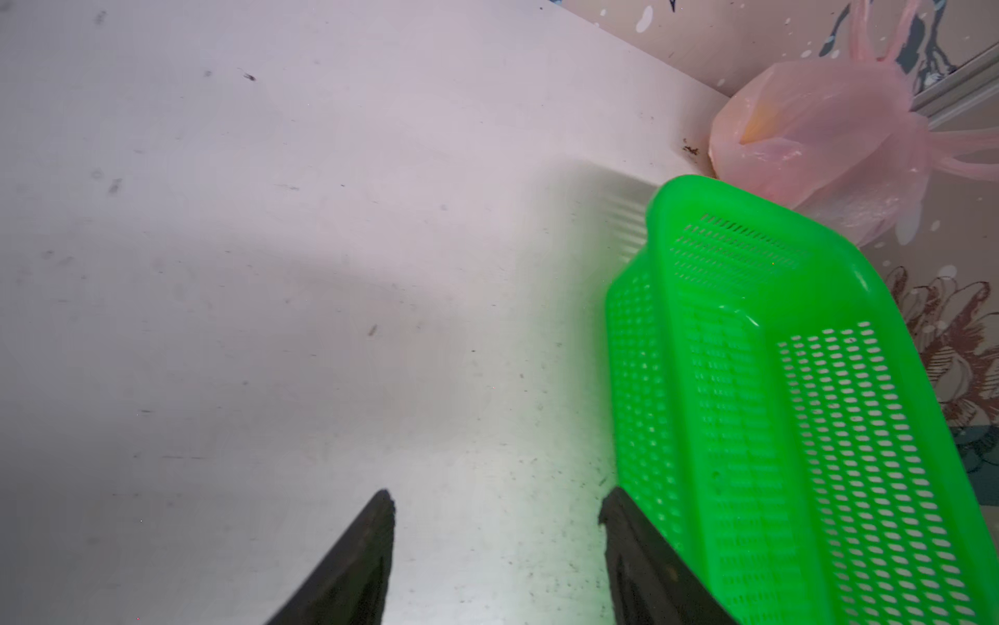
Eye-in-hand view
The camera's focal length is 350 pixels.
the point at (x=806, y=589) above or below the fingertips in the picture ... below
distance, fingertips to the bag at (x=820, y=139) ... 0.44 meters
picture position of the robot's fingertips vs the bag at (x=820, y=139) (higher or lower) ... lower
